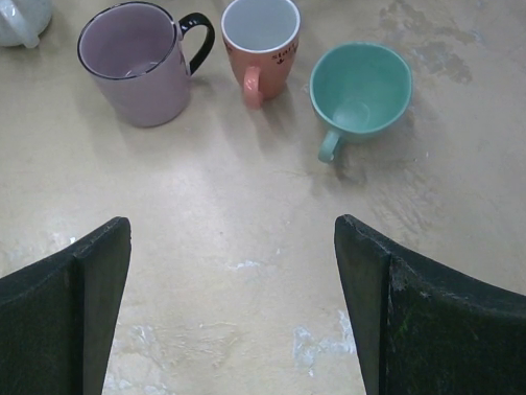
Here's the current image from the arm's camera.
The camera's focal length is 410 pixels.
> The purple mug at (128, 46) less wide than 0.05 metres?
no
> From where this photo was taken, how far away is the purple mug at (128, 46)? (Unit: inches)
16.0 inches
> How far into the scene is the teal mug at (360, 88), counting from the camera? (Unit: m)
0.393 metres
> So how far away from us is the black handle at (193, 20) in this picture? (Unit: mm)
371 millimetres
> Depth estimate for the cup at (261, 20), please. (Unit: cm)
37.6 centimetres
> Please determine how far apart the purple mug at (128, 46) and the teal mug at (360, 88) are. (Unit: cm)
23.1 centimetres
